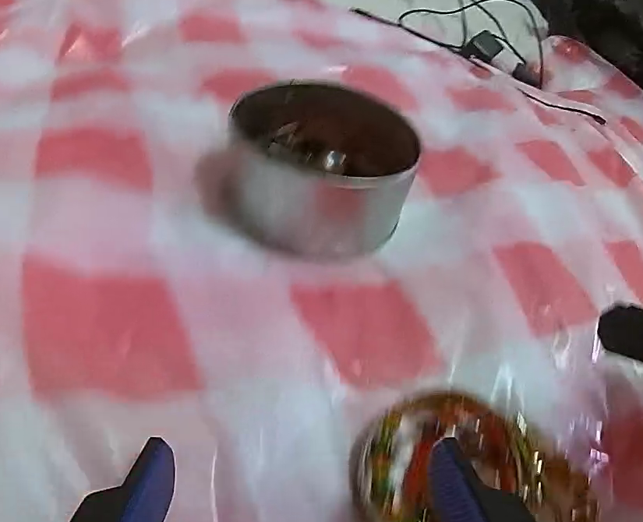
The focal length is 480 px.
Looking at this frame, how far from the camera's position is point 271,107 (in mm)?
261

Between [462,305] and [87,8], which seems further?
[87,8]

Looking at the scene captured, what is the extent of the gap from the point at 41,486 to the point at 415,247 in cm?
20.3

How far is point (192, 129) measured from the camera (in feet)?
0.903

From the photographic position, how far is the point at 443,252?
243 millimetres

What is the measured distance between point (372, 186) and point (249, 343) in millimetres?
90

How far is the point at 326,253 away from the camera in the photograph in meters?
0.230

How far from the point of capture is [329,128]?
0.905 feet

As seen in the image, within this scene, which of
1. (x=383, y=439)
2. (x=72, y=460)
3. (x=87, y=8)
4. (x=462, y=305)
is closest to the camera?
(x=72, y=460)

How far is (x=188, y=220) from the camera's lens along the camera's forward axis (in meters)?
0.214

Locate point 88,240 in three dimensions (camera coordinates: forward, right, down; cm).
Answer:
(16.6, -8.7, -1.0)

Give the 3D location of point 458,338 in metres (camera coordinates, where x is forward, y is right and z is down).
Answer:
(0.204, 0.061, 0.033)

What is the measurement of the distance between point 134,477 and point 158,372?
52mm

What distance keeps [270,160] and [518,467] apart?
160 millimetres

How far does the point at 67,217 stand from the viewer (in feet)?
0.549

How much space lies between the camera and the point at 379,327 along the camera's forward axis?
20.2 centimetres

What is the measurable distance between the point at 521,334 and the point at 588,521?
0.305ft

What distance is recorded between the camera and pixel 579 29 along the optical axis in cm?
68.8

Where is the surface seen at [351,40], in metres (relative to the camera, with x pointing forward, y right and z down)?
(0.466, 0.032, -0.231)

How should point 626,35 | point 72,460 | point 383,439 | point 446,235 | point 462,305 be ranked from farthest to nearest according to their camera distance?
point 626,35, point 446,235, point 462,305, point 383,439, point 72,460

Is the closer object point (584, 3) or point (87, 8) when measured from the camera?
point (87, 8)

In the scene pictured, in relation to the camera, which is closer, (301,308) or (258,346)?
(258,346)
